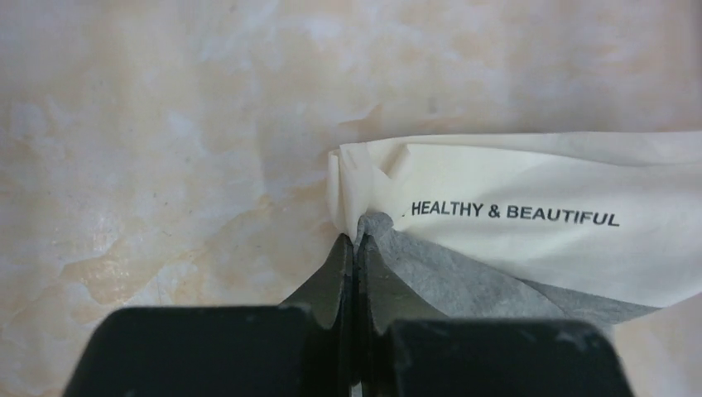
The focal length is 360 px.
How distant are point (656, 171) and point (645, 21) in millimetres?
126

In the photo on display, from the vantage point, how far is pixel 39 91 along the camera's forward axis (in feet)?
0.532

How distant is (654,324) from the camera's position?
253 mm

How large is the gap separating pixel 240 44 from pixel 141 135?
0.067m

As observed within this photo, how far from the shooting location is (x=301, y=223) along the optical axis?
0.192 metres

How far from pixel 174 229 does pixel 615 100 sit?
0.287 meters

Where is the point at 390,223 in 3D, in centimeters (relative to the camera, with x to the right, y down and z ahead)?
(1.7, 1.3, 17.9)

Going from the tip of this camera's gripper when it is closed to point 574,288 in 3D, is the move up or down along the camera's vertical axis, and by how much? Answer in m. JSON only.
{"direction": "down", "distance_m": 0.031}

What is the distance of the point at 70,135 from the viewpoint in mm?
166

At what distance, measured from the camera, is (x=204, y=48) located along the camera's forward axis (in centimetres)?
17.9

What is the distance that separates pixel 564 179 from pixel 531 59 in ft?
0.281

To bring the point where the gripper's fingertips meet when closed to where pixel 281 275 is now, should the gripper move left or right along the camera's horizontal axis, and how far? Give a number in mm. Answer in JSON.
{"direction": "left", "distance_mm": 40}

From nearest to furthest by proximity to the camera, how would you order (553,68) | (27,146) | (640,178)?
(27,146), (640,178), (553,68)

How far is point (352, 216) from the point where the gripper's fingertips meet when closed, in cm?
1.2

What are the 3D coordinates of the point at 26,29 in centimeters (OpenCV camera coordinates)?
(-15.0, -7.7, 16.1)

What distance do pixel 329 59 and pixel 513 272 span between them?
15.5cm

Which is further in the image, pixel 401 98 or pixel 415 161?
pixel 401 98

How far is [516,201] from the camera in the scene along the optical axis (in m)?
0.187

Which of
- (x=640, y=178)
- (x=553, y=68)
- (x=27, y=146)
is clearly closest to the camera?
(x=27, y=146)

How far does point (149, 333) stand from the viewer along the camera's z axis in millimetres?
32

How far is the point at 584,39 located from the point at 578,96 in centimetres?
3.8

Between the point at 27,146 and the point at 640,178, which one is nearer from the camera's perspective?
the point at 27,146

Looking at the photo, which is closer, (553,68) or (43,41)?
(43,41)

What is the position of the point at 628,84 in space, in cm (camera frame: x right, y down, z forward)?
(18.7, -7.8, 24.3)

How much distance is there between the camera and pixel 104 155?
0.169 m

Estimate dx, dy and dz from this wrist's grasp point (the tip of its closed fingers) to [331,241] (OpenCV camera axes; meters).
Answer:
(-0.014, 0.004, 0.047)

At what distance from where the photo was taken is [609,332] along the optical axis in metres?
0.242
